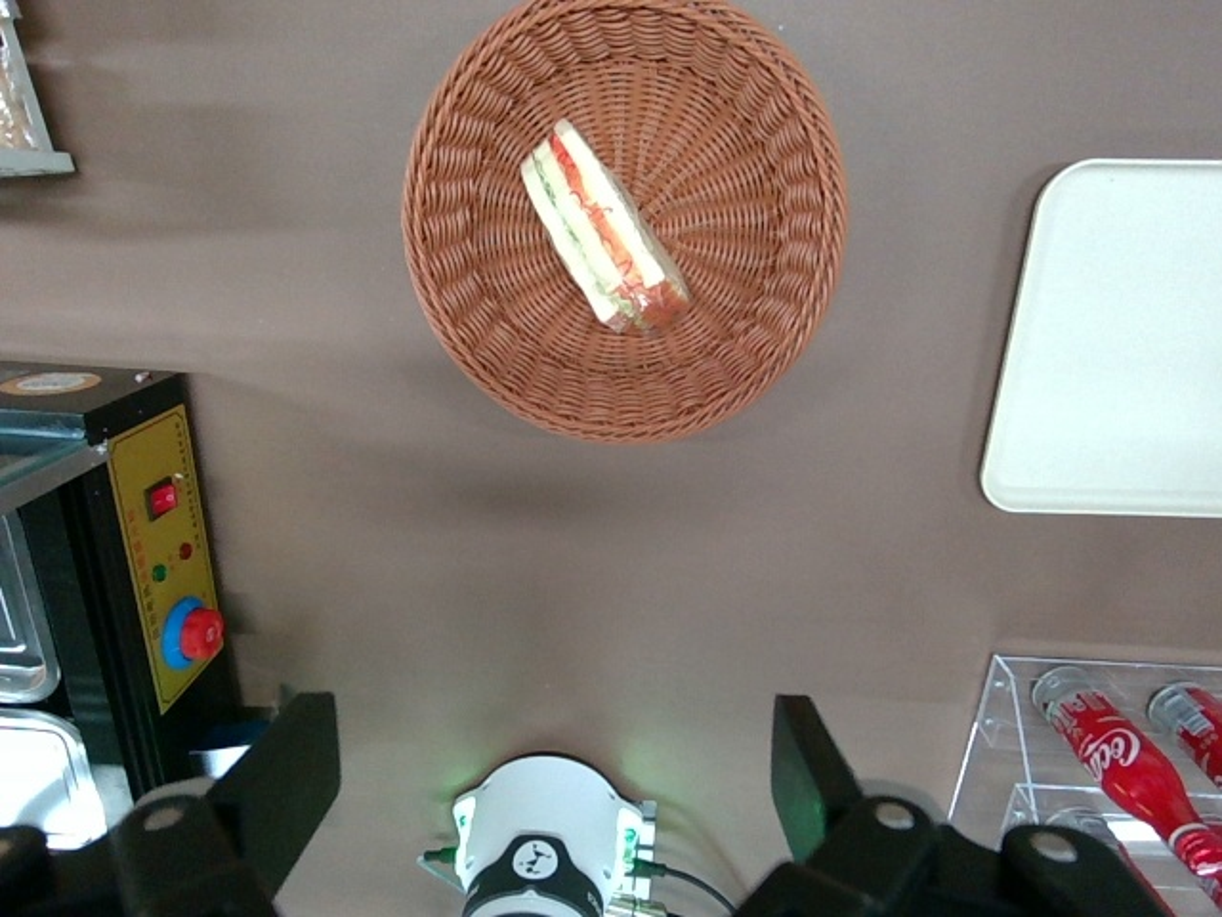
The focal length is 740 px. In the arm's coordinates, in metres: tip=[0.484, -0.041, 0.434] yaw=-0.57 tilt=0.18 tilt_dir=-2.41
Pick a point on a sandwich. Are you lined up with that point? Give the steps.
Sandwich: at (634, 287)
Where the gripper would land: (624, 349)
Error right in the picture ≈ 0.010 m
Error up in the picture ≈ 0.059 m
Picture right, in the arm's axes = (cos(yaw), sin(yaw)) = (cos(-0.57), sin(-0.57)) = (0.842, -0.540)
Picture up, in the arm's axes = (-sin(yaw), cos(yaw)) = (0.540, 0.842)
Move = error right · picture right + error up · picture up = 0.010 · (0.842, -0.540) + 0.059 · (0.540, 0.842) = (0.040, 0.044) m
New position = tip + move = (0.484, -0.041) + (0.040, 0.044) = (0.524, 0.003) m
Distance to move = √(0.040² + 0.044²) = 0.059 m
Lined up (within 0.02 m)? 0.059 ≥ 0.02, so no
